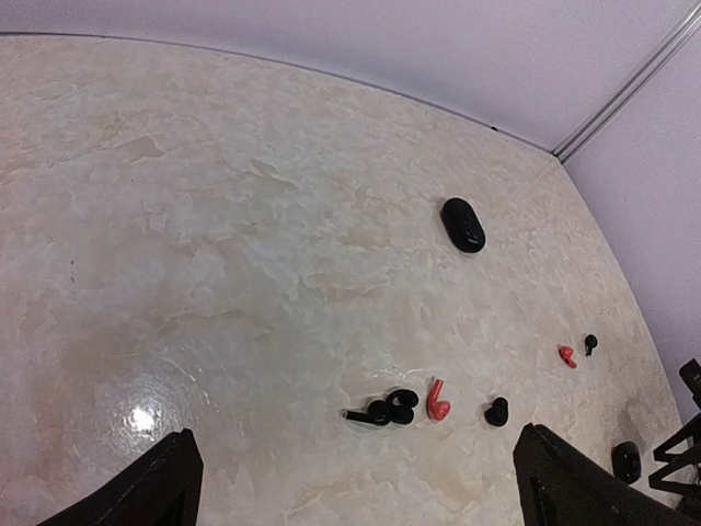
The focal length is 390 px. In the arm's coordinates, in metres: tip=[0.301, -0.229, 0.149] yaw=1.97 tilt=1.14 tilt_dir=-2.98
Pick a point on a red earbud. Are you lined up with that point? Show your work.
Red earbud: pixel (439, 410)
Going straight down, the gripper lands at: (248, 480)
Error right in the image ≈ 0.136 m
Error up in the image ≈ 0.054 m
Image right, in the arm's axes = (cos(yaw), sin(yaw)) = (cos(1.97), sin(1.97)) = (-0.389, 0.921)
Image up, in the arm's axes = (-sin(yaw), cos(yaw)) = (-0.921, -0.389)
Move = error right × image right + error up × image up = 0.136 × (-0.389, 0.921) + 0.054 × (-0.921, -0.389) = (-0.103, 0.104) m
New position = tip + move = (0.301, -0.229) + (-0.103, 0.104) = (0.198, -0.125) m
Length of the move = √((-0.103)² + 0.104²) = 0.146 m
Lined up (within 0.02 m)? 0.146 ≥ 0.02, so no
